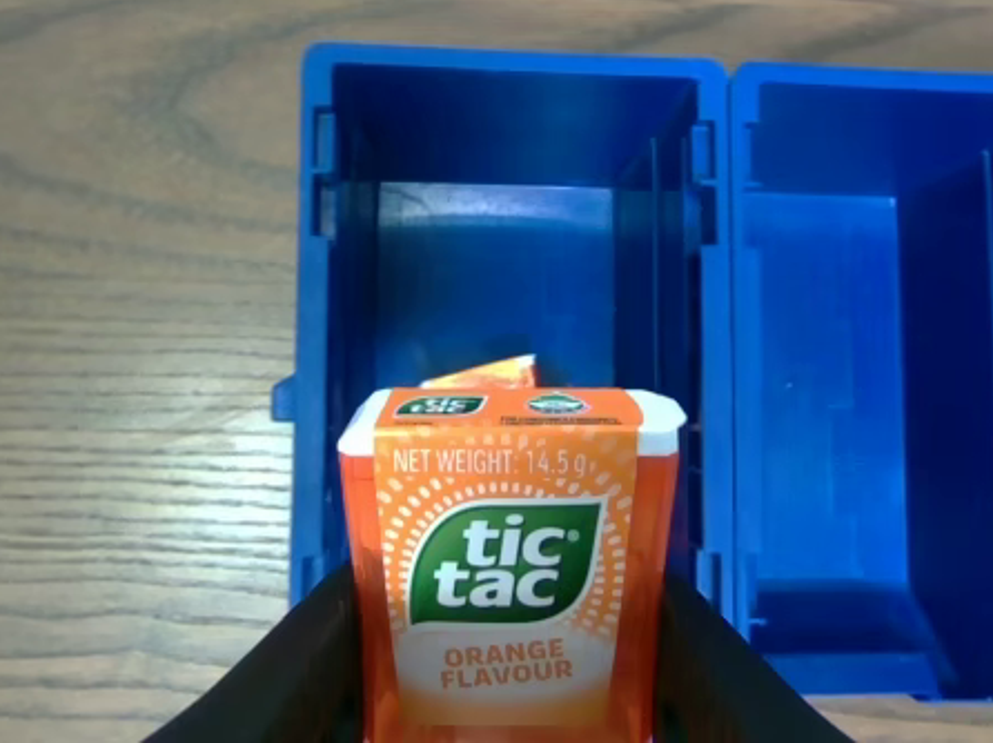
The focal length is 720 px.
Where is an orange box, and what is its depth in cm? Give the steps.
Position in the image: (506, 483)
Opposite edges: (355, 566), (662, 566)
Size in pixels = 662 - 355 = 307 px
True size ≈ 3.5 cm
Distance = focal length · true size / size in pixels = 720 · 3.5 / 307 = 8.2 cm
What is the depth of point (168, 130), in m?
0.24
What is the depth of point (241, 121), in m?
0.24
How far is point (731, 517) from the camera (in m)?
0.16
